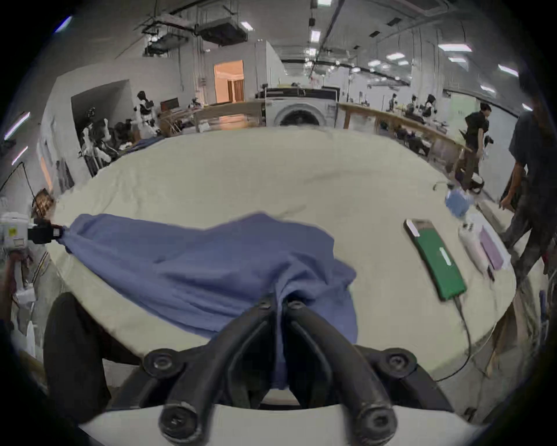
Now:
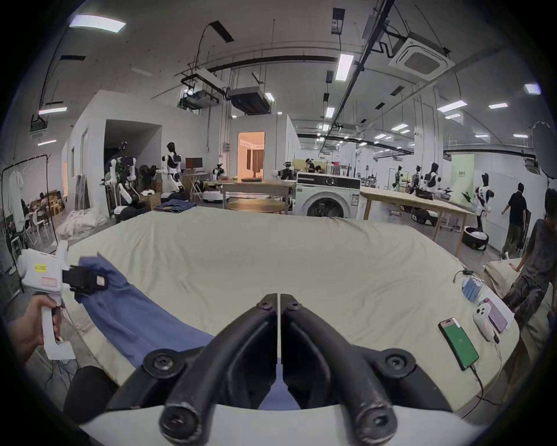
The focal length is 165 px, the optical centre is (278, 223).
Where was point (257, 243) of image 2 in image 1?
[206, 149]
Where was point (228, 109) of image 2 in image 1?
[199, 44]
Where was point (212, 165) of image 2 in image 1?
[188, 102]
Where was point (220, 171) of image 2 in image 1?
[196, 105]
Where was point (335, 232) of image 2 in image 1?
[295, 133]
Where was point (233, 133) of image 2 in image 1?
[208, 66]
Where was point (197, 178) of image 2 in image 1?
[174, 118]
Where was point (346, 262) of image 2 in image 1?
[293, 153]
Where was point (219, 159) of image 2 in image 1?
[196, 94]
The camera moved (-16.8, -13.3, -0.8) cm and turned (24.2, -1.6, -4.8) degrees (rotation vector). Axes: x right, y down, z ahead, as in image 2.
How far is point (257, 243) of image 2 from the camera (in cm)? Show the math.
In image 1: (206, 149)
Lens distortion: too large to triangulate
Depth ≈ 67.0 cm
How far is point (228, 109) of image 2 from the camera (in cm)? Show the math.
In image 1: (199, 44)
Lens distortion: too large to triangulate
Depth ≈ 535.2 cm
